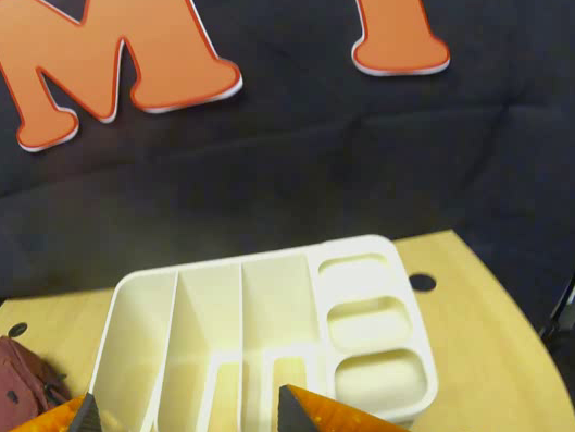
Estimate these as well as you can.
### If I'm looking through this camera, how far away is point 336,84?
43.8 centimetres

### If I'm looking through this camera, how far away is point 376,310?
32.6 centimetres

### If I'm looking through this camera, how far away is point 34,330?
56.1 centimetres

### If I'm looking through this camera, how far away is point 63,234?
54.7 centimetres

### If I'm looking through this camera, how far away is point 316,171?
52.7 centimetres

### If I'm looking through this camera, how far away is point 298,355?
45.9 centimetres

